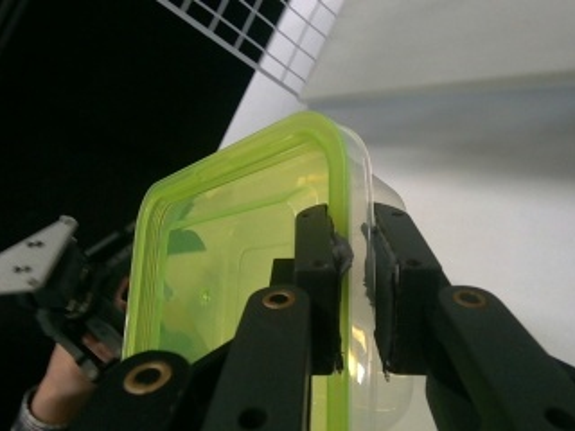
The spot at pixel [394, 51] — depth?
The camera is 28.0 cm from the spot at pixel [394, 51].
What is the depth value of the spot at pixel [439, 131]?
23.5 cm.
What depth would a depth sensor at the camera report for the spot at pixel [433, 63]?
Its depth is about 24.0 cm.
What distance is the spot at pixel [78, 176] from the camera at?
Depth: 109.8 cm.
